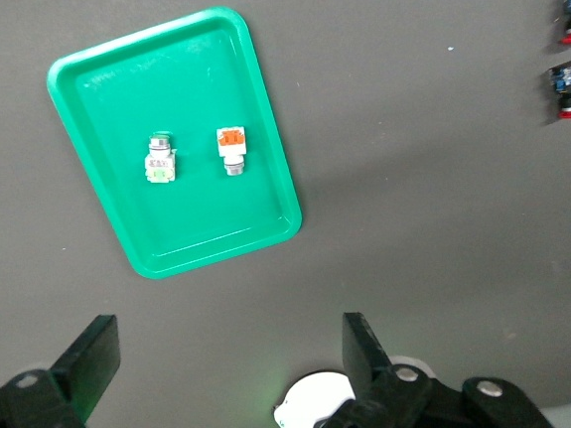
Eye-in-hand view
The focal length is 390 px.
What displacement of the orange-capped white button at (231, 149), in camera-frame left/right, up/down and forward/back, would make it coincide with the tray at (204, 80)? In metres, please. 0.038 to the left; 0.093 up; 0.004 back
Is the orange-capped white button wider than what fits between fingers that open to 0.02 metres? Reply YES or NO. YES
